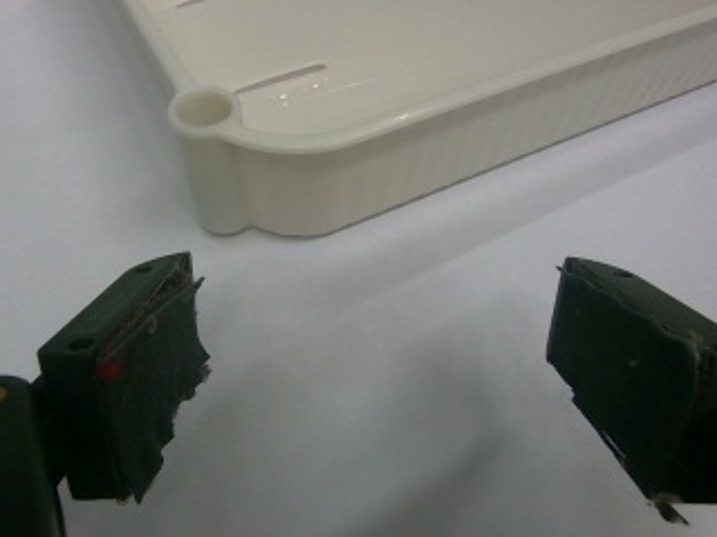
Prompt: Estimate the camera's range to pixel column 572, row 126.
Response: 16.8 centimeters

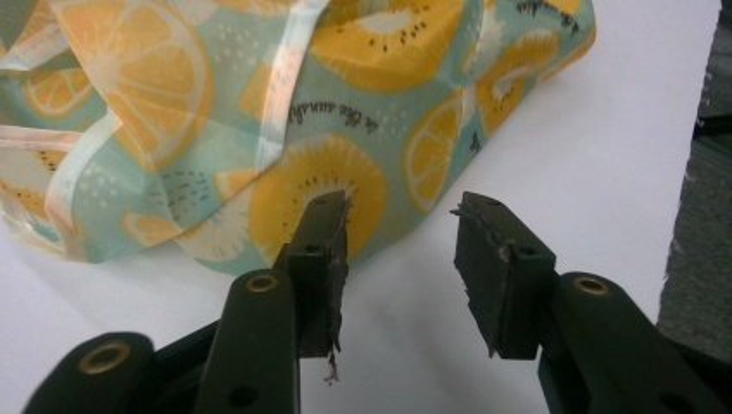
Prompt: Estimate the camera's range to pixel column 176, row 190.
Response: 10.6 centimeters

